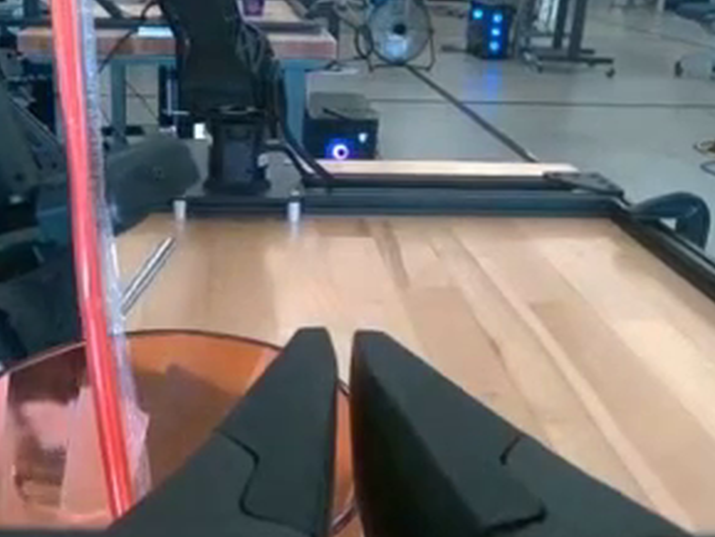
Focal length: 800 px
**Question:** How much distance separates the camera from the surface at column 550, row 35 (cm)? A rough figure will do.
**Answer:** 496 cm

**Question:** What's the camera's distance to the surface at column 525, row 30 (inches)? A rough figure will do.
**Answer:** 191 in

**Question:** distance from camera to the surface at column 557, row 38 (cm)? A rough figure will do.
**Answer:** 487 cm

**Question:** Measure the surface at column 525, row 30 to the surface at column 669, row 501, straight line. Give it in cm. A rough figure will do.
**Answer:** 474 cm

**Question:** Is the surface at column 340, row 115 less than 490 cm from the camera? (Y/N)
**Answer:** Y

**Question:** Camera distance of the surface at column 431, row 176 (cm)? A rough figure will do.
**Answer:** 90 cm

